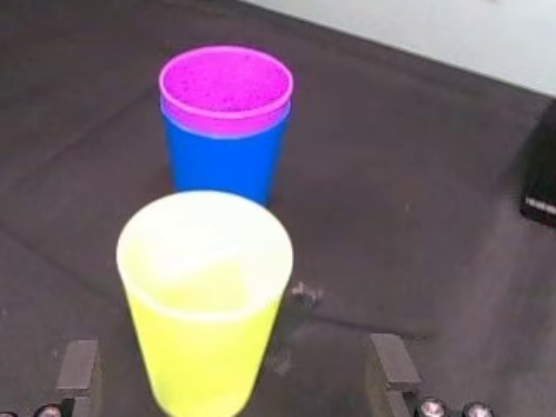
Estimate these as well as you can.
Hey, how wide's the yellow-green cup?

The yellow-green cup has a width of 0.06 m.

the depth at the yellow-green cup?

Along the camera's viewing axis, the yellow-green cup is 0.29 m out.

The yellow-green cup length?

Judging from the image, the yellow-green cup is about 0.09 m long.

